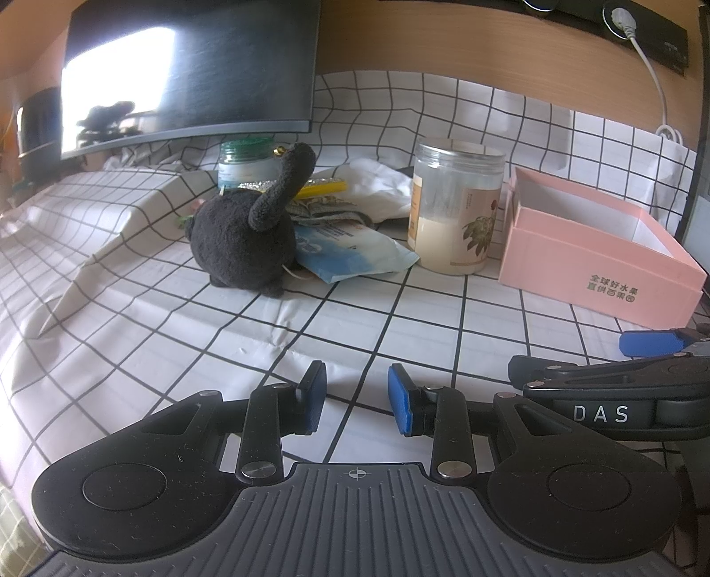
what is distance of the black plush toy to the camera
Close to 190 millimetres.
From this vantage point, how far off is the green-lidded jar?
Approximately 329 millimetres.
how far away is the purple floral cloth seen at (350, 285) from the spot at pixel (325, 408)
I can't see the purple floral cloth here.
Looking at this photo, what's the depth of the spot at pixel (325, 294)?
Around 228 millimetres.
Any blue-white soft pack in view? True or false?
True.
Can you see the monitor? True or false?
True.
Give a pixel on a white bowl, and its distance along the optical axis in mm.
This image doesn't seem to have a white bowl in it.
